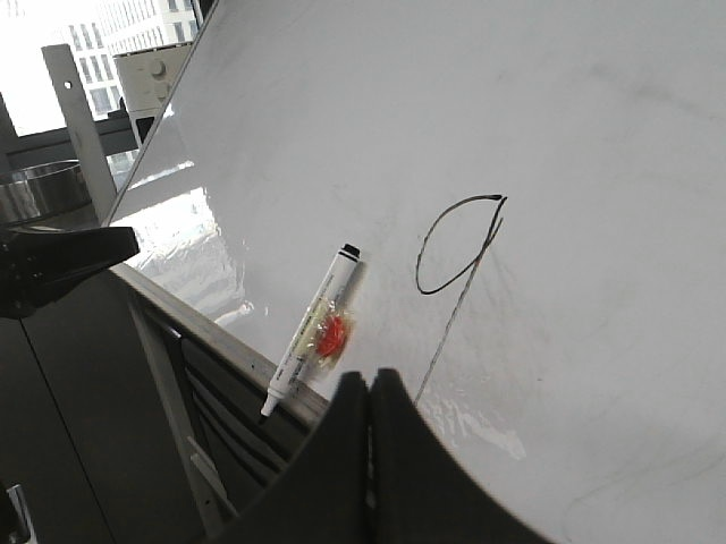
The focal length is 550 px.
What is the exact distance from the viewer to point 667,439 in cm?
23.5

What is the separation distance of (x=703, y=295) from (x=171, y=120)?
74.6 cm

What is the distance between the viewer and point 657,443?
0.237m

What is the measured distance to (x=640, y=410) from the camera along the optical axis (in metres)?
0.245

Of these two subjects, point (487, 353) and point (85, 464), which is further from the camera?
point (85, 464)

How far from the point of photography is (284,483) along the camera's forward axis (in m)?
0.074

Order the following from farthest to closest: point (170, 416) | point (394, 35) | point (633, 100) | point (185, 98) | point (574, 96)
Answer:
point (170, 416)
point (185, 98)
point (394, 35)
point (574, 96)
point (633, 100)

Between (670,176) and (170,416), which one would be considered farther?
(170,416)

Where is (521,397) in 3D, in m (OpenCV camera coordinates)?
(0.078, 0.070, 0.284)

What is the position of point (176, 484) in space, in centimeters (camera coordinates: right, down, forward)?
(-40.5, 47.6, 118.7)

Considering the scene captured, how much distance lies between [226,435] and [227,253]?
278mm

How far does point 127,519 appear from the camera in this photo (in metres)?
1.151

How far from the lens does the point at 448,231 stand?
358mm

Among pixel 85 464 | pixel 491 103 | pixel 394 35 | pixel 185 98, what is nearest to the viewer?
pixel 491 103

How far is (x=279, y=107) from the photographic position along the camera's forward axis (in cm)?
59.2

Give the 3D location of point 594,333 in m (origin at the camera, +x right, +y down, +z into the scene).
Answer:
(0.110, 0.036, 0.270)

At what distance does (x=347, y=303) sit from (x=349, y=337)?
0.027 metres

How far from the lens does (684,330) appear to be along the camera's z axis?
0.246 meters

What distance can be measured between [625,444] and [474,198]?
167 millimetres

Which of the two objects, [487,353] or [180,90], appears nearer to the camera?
[487,353]

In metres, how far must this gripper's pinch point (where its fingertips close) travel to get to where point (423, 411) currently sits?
0.212

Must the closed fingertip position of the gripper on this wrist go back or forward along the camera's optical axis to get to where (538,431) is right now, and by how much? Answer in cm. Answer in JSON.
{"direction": "forward", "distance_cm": 15.5}

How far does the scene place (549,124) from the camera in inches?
13.20

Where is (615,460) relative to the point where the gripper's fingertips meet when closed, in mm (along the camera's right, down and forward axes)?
(108, 56, 127)

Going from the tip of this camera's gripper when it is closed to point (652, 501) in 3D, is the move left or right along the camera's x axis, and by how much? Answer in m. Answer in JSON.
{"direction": "right", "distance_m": 0.117}

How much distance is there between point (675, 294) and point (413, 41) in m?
0.306

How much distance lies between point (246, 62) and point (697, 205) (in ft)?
1.898
